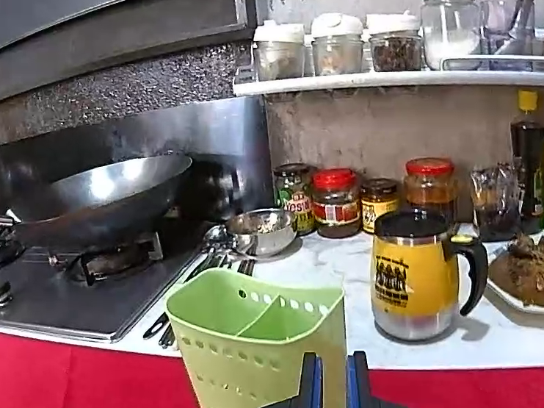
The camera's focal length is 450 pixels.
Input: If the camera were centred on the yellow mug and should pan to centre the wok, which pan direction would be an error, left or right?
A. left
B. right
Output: B. right
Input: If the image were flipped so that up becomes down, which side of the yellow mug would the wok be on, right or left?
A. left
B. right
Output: A. left
